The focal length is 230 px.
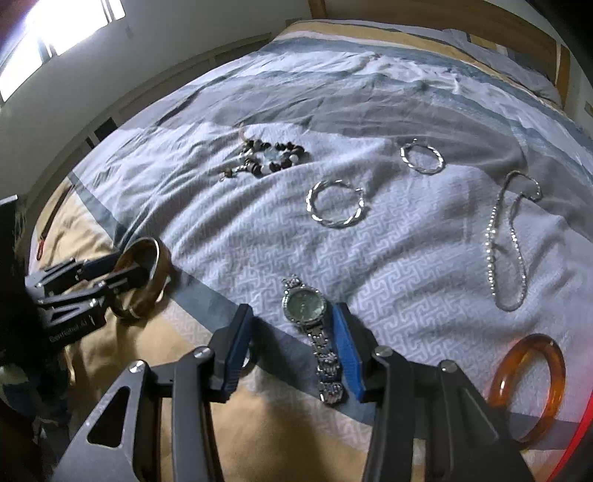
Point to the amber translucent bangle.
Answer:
[528, 386]

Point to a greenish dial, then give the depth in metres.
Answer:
(305, 305), 0.116 metres

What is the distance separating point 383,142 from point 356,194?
74mm

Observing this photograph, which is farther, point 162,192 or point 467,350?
point 162,192

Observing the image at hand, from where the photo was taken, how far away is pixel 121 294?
0.139 m

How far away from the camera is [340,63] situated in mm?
389

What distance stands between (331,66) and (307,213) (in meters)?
0.453

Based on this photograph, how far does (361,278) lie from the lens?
11.9cm

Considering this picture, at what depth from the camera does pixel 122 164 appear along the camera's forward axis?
277 millimetres

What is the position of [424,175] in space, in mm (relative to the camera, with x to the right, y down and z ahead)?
(103, -58, 151)

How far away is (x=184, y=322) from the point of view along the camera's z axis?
0.125 metres

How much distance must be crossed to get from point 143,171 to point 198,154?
91 mm

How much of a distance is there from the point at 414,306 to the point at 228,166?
0.622ft

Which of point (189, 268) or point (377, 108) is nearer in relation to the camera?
point (189, 268)

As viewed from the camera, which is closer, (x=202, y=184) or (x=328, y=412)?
(x=328, y=412)

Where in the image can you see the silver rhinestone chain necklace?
[510, 237]

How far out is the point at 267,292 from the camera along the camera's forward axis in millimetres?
127

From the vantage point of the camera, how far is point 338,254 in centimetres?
13.0

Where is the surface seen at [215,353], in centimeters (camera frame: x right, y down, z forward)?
(-2.9, 3.9, 7.5)

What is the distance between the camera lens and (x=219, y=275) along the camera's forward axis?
139 millimetres
